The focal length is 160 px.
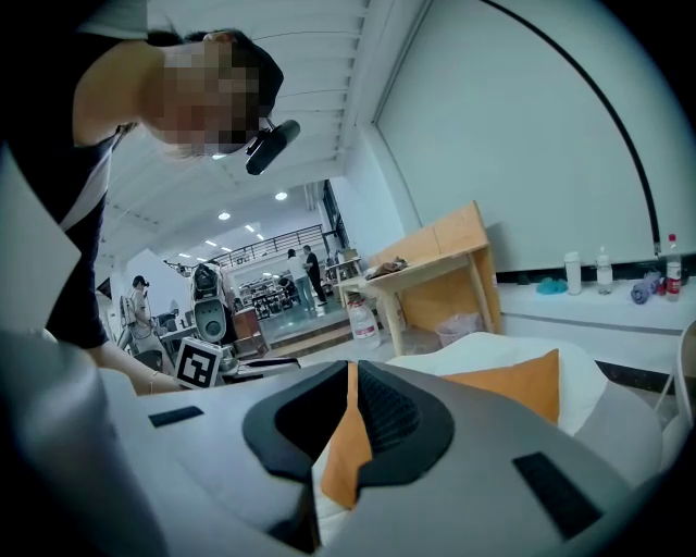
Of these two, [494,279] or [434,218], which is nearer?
[494,279]

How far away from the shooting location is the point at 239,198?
2385 mm

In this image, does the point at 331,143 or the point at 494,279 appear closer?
the point at 494,279

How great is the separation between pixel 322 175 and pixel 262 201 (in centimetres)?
374.8

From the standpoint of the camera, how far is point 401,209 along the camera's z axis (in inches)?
64.67

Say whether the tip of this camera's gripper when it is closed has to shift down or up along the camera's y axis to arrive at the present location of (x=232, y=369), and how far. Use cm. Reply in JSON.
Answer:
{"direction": "down", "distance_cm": 8.9}

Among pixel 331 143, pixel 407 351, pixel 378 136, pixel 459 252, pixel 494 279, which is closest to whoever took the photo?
pixel 459 252

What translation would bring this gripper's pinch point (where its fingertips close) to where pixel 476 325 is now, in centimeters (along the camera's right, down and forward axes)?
(75.9, 23.3, 71.9)

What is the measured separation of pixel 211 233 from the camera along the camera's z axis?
464.3 cm

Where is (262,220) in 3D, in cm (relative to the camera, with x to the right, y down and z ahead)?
(-316.1, -206.4, 529.3)

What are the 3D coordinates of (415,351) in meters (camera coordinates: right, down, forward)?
(0.551, 0.629, 1.278)

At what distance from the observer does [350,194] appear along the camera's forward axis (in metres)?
2.84

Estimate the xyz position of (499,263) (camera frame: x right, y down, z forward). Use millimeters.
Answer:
(1040, -100, 919)

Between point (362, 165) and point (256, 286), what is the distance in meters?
5.42

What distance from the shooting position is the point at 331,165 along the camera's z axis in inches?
104.41

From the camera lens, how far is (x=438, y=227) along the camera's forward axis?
113.0 cm

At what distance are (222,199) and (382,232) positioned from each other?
2778 millimetres

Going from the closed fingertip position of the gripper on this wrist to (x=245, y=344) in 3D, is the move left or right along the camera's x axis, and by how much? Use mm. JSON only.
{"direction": "left", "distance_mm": 1535}

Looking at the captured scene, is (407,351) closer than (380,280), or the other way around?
(380,280)

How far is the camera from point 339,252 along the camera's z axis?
283.5 centimetres

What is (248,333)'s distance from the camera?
2032mm

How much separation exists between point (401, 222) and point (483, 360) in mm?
1543

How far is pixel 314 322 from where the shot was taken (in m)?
2.53

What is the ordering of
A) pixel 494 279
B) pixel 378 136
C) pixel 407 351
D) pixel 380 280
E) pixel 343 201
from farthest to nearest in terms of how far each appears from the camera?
1. pixel 343 201
2. pixel 378 136
3. pixel 407 351
4. pixel 494 279
5. pixel 380 280

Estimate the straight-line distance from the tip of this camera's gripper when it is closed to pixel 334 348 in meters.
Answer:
1.96

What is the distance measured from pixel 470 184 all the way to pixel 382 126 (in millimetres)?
1413

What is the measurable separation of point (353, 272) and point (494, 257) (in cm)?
235.6
